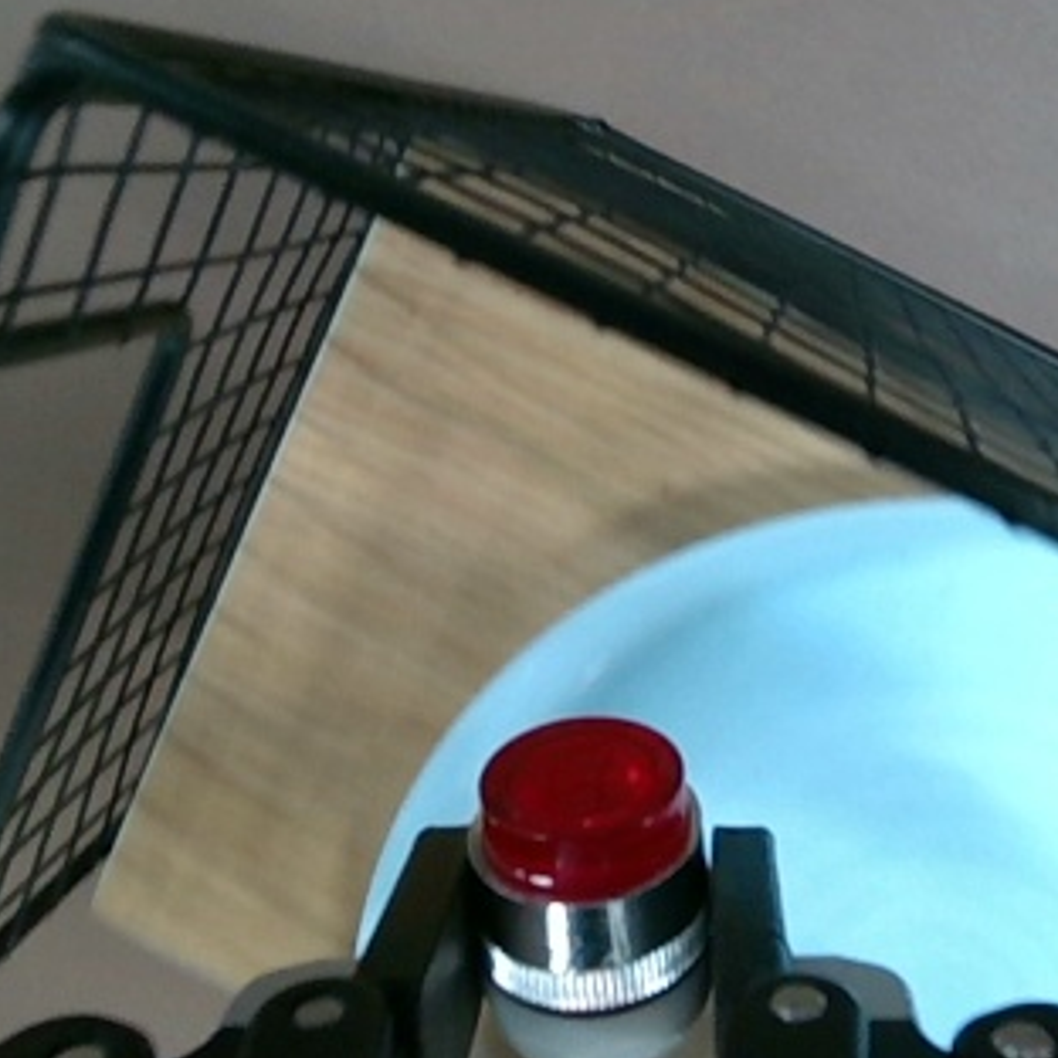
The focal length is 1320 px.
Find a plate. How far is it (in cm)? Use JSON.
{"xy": [1042, 785], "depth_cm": 21.0}
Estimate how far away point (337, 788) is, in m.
0.223
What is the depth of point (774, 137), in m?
0.353
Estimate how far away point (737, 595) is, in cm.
19.9
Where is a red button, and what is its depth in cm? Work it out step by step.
Pixel: (588, 808)
Opposite edges: (483, 810), (696, 810)
Size in pixels = 696 - 483 = 213 px
Physical size ≈ 2.3 cm
Distance = focal length · physical size / size in pixels = 1320 · 2.3 / 213 = 14.3 cm
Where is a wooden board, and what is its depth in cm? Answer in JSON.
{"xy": [490, 459], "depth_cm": 21.0}
